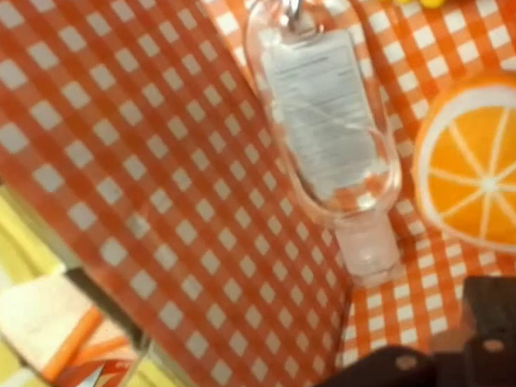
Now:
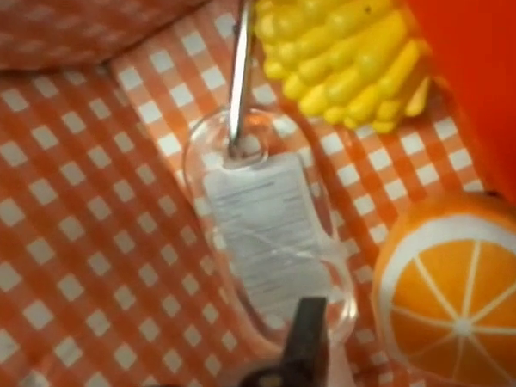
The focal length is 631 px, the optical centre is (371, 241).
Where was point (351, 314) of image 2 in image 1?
[394, 184]
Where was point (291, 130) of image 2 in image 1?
[342, 7]
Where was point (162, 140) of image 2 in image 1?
[220, 19]
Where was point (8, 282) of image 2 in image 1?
[108, 137]
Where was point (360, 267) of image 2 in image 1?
[403, 140]
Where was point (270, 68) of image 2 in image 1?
out of view
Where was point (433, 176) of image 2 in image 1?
[473, 54]
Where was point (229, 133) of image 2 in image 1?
[286, 9]
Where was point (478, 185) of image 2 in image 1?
[515, 62]
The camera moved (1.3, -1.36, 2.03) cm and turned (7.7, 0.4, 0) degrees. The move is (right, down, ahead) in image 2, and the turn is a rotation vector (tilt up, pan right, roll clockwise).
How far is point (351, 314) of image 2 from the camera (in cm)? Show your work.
In image 1: (394, 184)
Lens distortion: small
Corrected for the turn = (394, 184) rotated by (-7.7, -0.4, 0) degrees = (390, 269)
Shift in y = 269 − 314 = -45 px
Pixels from centre = 269 − 241 = 28 px
Depth = (focal length × move down − pixels from centre × move ahead) ÷ shift = (631 × (-1.36) − 28 × 2.03) ÷ (-45) = (-858.16 − 56.84) ÷ (-45) = -915 ÷ (-45) = 20.3 cm
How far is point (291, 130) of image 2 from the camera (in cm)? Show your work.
In image 1: (342, 7)
Lens distortion: small
Corrected for the turn = (342, 7) rotated by (-7.7, -0.4, 0) degrees = (339, 99)
Shift in x = 339 − 291 = 48 px
Pixels from centre = 339 − 371 = -32 px
Depth = (focal length × move right − pixels from centre × move ahead) ÷ shift = (631 × 1.3 − (-32) × 2.03) ÷ 48 = (820.3 − (-64.96)) ÷ 48 = 885.26 ÷ 48 = 18.4 cm
